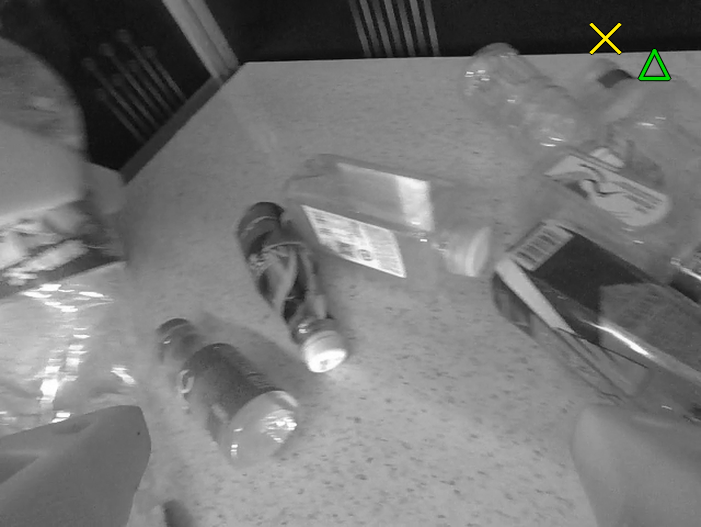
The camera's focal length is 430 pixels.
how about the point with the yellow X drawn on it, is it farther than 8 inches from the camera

Yes

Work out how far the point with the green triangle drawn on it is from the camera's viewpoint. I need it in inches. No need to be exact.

16 inches

